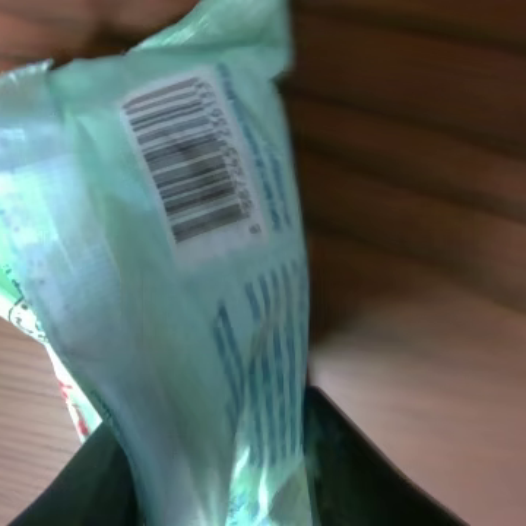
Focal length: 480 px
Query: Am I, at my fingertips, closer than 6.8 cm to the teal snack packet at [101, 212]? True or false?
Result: true
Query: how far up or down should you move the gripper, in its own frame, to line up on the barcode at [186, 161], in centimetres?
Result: up: 5.5 cm
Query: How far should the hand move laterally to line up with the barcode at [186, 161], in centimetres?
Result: left: 0.3 cm
